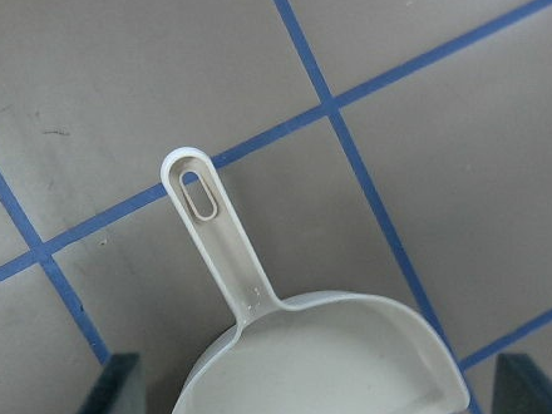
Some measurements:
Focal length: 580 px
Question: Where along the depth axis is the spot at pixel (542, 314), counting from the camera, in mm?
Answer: Around 474 mm.

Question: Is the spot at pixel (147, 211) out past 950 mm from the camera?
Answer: No.

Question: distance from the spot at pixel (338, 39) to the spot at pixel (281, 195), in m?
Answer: Around 0.126 m.

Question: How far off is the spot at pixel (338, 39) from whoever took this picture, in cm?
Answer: Around 44.9 cm.

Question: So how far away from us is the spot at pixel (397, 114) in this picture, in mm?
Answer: Around 456 mm.

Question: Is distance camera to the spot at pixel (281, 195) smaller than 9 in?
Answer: No.

